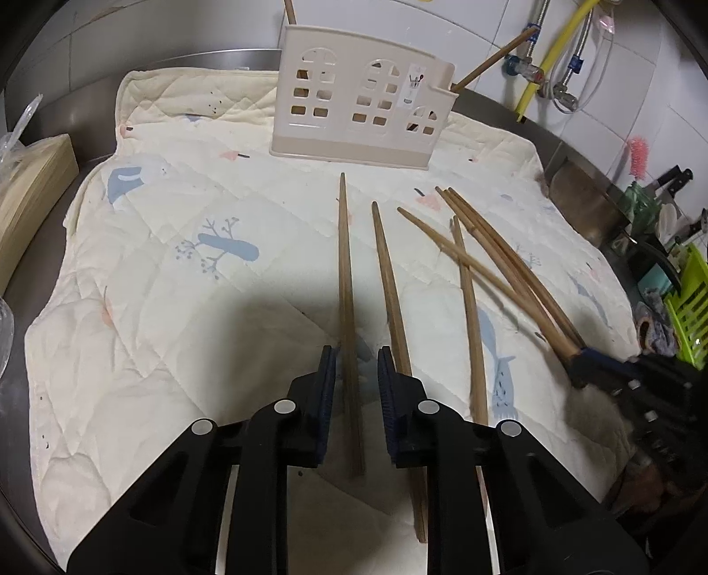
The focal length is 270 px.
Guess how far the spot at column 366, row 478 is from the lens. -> 9.9 cm
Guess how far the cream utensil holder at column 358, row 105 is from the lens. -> 22.5 cm
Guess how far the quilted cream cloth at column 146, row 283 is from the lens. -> 13.1 cm
